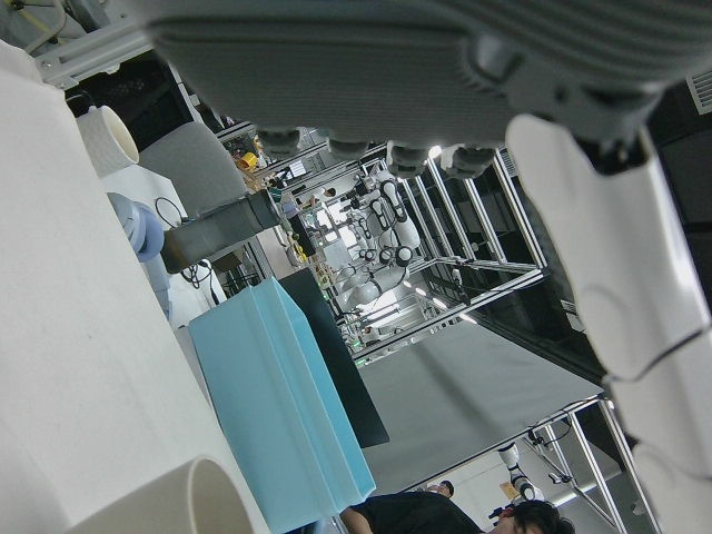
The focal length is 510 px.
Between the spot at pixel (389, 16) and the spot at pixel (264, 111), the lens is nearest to the spot at pixel (389, 16).
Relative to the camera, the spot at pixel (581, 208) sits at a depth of 7.9 centimeters.
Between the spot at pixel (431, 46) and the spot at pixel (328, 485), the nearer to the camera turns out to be the spot at pixel (431, 46).
